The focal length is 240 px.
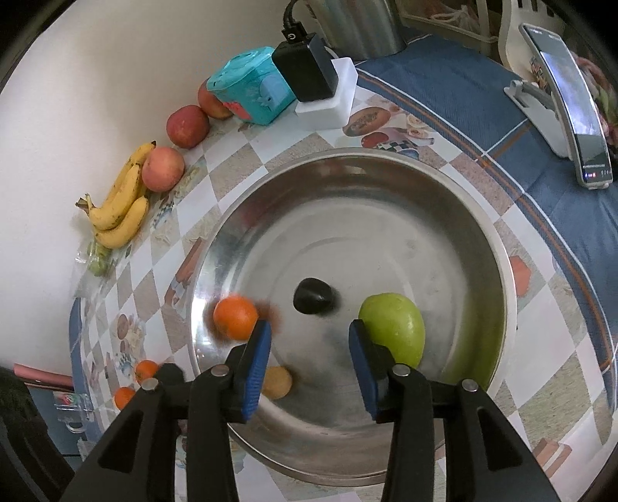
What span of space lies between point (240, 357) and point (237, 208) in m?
0.128

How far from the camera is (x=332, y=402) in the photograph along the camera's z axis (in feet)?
0.477

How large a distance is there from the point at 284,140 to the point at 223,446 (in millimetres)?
264

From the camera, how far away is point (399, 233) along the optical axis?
0.158 m

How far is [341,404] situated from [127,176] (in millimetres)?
416

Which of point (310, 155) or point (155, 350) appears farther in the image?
point (155, 350)

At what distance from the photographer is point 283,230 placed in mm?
196

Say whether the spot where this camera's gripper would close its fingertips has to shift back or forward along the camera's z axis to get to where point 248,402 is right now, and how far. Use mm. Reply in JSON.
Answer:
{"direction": "back", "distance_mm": 59}

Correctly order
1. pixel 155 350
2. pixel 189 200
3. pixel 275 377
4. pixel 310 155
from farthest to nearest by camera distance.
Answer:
1. pixel 189 200
2. pixel 155 350
3. pixel 310 155
4. pixel 275 377

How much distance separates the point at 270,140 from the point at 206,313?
7.75 inches

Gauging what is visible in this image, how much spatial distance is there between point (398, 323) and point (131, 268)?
378mm

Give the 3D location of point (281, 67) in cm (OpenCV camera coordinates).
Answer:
(-2.3, -17.4, 15.3)

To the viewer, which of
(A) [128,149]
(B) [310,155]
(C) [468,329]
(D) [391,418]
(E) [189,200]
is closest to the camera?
(D) [391,418]

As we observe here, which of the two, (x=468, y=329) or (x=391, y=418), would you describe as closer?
(x=391, y=418)

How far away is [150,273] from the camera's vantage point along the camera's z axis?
0.270 metres

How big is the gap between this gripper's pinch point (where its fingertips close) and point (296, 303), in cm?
3.2

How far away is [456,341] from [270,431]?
143mm

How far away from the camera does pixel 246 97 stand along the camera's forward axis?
0.685 ft

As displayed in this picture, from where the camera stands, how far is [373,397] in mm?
68

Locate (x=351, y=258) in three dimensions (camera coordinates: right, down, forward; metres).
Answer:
(0.032, -0.005, 0.170)

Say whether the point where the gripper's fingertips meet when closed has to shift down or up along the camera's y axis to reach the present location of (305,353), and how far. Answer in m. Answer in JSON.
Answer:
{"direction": "down", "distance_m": 0.027}

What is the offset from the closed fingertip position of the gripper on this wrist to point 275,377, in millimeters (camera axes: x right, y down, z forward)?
(-23, 39, 18)

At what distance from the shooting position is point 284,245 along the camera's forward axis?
193mm

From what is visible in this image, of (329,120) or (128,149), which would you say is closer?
(329,120)

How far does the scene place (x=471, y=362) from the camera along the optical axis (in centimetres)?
10.8

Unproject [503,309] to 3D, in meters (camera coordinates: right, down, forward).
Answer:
(0.104, 0.024, 0.093)

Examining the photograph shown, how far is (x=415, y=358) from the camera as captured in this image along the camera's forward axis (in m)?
0.111
